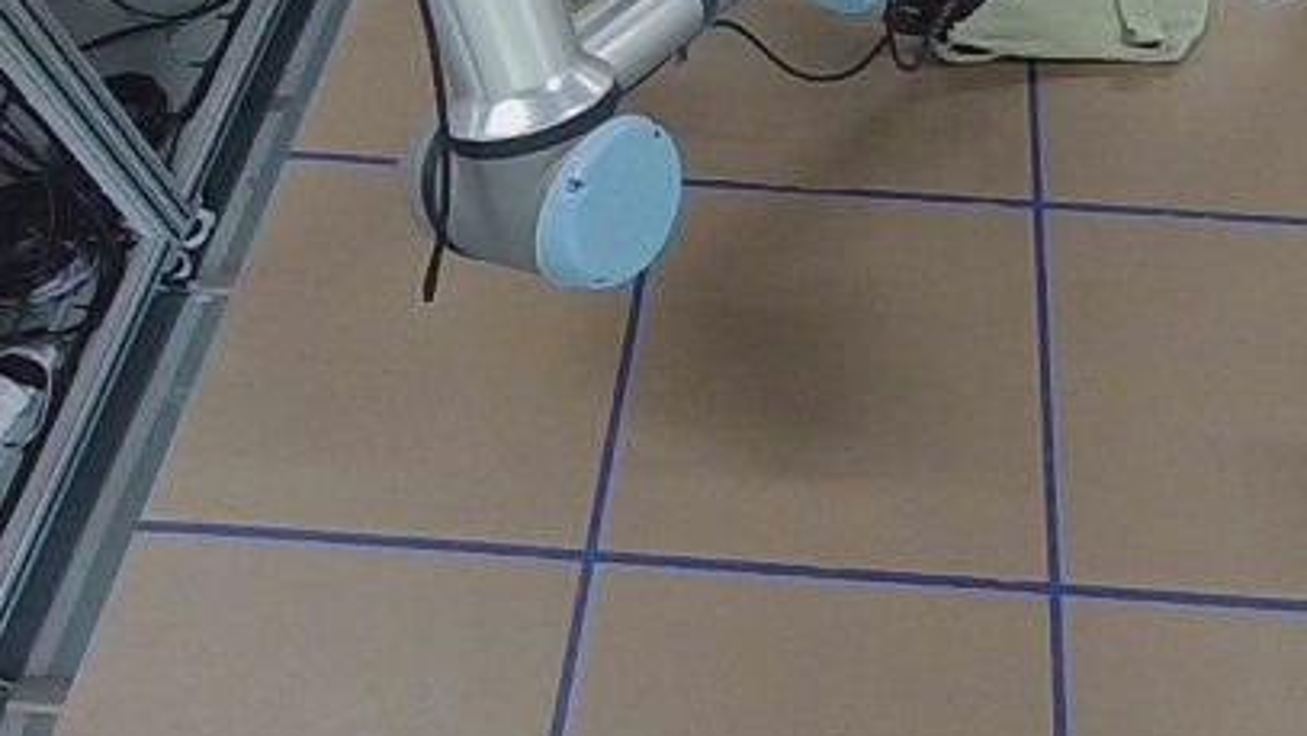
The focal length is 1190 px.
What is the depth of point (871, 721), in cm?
94.6
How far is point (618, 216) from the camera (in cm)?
76.5
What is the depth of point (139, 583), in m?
1.007
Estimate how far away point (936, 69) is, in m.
1.345
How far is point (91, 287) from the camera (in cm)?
201.6
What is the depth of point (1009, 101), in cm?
131.6
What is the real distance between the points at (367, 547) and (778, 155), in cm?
55.2
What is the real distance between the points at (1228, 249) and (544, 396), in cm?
69.3
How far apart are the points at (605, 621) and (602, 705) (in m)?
0.066
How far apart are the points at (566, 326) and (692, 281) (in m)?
0.129
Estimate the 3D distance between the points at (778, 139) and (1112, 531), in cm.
53.0
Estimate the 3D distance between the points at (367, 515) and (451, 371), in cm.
14.9
